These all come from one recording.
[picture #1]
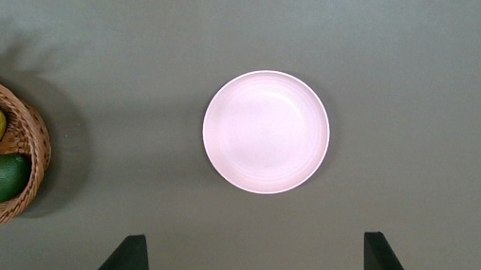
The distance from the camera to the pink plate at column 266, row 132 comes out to 58.4 cm.
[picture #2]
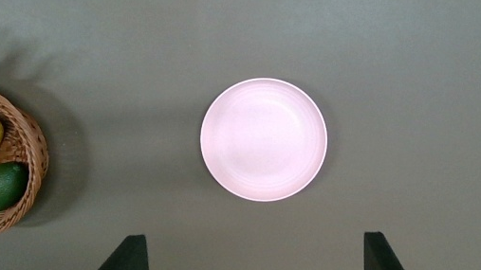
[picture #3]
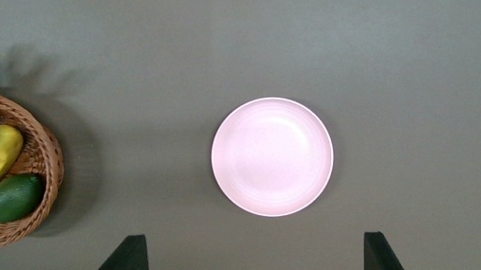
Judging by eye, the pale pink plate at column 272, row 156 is 60.7 cm from the camera.
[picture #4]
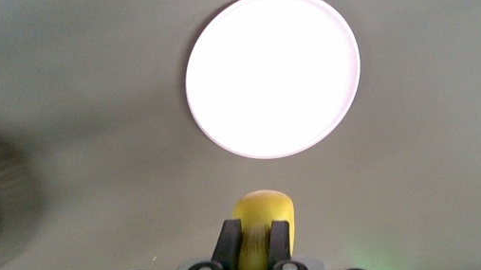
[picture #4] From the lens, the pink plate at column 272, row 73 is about 41.4 cm away.
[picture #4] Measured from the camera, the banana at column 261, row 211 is 16.4 cm away.
